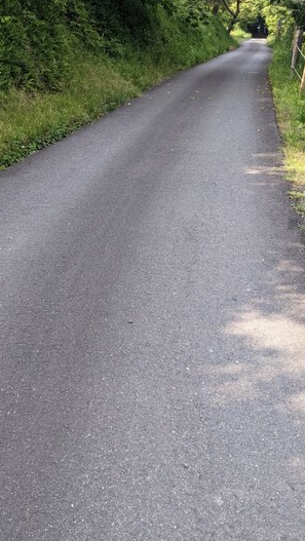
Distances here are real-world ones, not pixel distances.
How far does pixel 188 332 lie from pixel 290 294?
113 cm

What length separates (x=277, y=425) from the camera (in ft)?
9.12

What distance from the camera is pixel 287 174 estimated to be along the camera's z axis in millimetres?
7131

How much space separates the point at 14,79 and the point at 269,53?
27829mm

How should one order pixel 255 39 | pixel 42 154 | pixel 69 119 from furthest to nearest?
pixel 255 39 → pixel 69 119 → pixel 42 154

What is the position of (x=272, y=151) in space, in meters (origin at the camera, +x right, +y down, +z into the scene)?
(2.20, -2.18, 8.40)

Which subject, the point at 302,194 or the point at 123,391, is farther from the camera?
the point at 302,194

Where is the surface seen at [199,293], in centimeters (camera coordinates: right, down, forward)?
(42, 20, 406)

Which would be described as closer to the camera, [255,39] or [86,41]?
[86,41]

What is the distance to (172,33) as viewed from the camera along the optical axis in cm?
2101

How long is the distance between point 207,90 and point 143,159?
8.35m

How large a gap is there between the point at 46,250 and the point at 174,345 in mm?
2010

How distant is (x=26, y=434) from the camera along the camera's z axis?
266 centimetres

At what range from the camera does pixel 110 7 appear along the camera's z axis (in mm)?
15914

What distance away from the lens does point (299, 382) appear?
123 inches

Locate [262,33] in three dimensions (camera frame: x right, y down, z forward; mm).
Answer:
(16674, -35993, 69735)

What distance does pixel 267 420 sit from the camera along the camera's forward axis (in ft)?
9.22

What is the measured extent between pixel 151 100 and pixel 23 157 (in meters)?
6.41

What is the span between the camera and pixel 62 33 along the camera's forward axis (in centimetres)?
1189

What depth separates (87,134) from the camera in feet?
30.0

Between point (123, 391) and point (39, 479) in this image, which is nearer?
point (39, 479)

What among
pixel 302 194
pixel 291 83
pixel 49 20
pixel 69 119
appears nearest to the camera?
pixel 302 194

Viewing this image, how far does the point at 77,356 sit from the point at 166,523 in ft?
4.49
